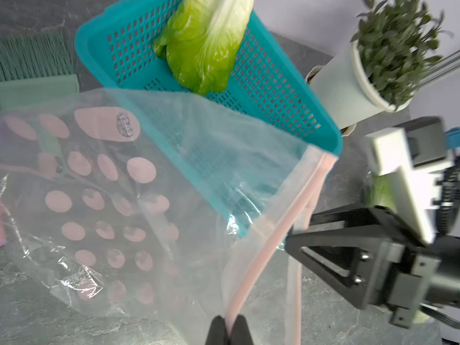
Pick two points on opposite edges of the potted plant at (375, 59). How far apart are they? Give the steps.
Actual size ≈ 13.8 cm
Edges: (350, 43), (419, 86)
Apparent size = √((419 - 350)² + (86 - 43)²) = 81 px
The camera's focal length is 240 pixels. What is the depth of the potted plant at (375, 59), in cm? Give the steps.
Distance = focal length · actual size / apparent size = 240 · 13.8 / 81 = 40.9 cm
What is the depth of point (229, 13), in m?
0.315
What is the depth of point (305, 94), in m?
0.397
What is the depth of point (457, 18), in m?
0.546
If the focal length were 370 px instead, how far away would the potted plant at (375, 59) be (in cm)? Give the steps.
Distance = focal length · actual size / apparent size = 370 · 13.8 / 81 = 63.0 cm
